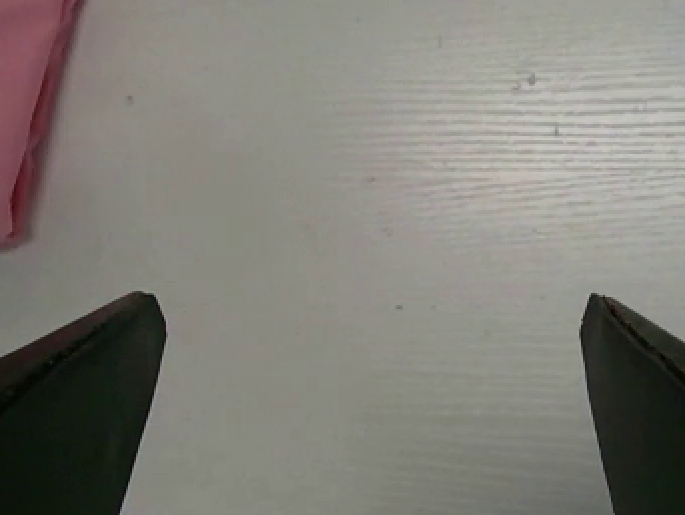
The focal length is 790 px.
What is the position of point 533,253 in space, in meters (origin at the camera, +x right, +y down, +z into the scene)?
(0.072, -0.002, 0.290)

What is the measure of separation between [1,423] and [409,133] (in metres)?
0.239

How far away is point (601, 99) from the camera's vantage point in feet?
0.925

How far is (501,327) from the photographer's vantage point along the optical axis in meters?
0.294

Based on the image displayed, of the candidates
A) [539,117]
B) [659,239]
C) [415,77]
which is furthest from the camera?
[415,77]

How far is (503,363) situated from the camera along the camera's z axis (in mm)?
293

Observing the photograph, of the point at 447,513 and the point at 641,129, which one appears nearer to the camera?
the point at 641,129

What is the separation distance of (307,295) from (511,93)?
0.383ft

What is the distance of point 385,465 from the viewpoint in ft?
1.021

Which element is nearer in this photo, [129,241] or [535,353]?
[535,353]

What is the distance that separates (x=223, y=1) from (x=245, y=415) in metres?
0.184

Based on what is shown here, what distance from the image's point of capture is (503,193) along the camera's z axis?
0.972 feet

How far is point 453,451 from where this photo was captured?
300 millimetres

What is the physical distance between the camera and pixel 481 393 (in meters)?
0.296

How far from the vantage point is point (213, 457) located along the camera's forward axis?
1.132ft

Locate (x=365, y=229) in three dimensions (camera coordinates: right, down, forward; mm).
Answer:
(10, -12, 320)

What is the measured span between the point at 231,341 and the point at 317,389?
0.045 m

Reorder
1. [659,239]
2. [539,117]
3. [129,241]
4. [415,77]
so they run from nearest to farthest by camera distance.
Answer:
[659,239] → [539,117] → [415,77] → [129,241]

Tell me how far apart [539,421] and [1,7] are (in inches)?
12.02

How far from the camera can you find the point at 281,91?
0.339 meters

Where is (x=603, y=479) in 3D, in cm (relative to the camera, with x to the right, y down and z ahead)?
(9.4, 7.9, 27.6)

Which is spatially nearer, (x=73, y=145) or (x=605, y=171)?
(x=605, y=171)

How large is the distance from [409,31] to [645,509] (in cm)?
24.2
